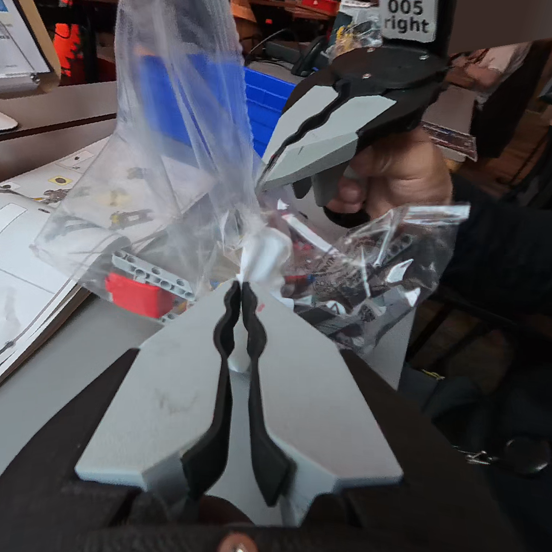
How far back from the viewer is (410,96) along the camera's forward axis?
242 millimetres

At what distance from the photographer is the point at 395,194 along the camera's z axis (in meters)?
0.29

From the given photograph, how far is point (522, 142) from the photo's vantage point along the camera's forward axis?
14.645 ft

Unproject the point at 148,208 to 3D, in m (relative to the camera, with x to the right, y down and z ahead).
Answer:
(-0.059, -0.028, 0.153)

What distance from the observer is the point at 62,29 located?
2.06 m

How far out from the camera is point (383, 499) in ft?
0.19

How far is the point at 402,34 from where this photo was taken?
0.27m

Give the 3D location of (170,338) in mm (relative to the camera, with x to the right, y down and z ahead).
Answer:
(-31, 19, 94)

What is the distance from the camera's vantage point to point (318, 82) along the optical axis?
0.885ft

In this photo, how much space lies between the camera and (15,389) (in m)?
0.20

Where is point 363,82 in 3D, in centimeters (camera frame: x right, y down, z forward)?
(5.5, -12.5, 25.8)

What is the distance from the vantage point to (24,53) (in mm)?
450

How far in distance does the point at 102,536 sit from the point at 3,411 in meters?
0.21

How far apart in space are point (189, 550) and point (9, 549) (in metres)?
0.03
